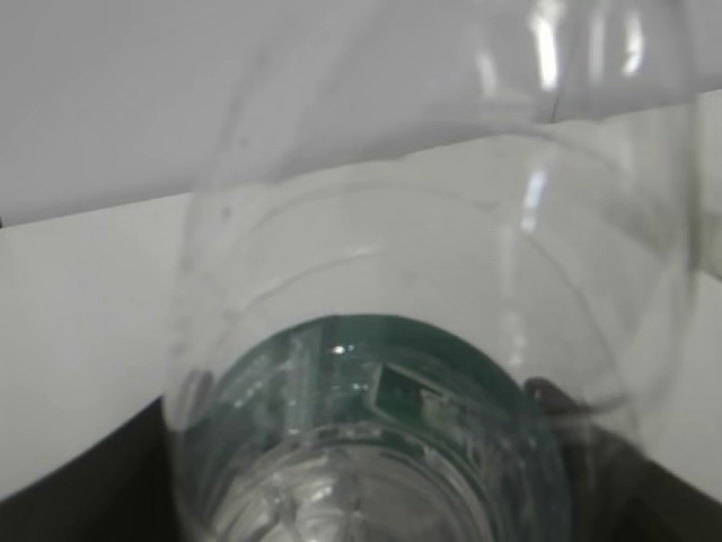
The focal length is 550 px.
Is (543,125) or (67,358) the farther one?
(543,125)

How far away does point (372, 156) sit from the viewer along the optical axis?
1.180 feet

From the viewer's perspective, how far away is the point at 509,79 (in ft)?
1.346

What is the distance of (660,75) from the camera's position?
52.3cm

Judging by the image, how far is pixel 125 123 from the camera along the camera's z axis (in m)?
0.256

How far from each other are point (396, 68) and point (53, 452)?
0.886ft

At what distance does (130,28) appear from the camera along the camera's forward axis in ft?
0.769

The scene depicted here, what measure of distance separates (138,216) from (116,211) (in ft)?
0.036

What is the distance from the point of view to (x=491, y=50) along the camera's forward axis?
382 millimetres

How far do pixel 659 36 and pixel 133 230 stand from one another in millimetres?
475

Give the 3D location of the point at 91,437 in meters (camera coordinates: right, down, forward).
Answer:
(-0.079, 0.054, 0.165)

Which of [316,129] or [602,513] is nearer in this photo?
[602,513]

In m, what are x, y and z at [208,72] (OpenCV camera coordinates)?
(-0.073, -0.085, 0.266)

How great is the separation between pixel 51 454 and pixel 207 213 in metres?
0.139

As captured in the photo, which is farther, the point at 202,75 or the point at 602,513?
the point at 202,75

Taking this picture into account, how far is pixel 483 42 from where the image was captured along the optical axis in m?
0.373

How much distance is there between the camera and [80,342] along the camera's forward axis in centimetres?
19.3
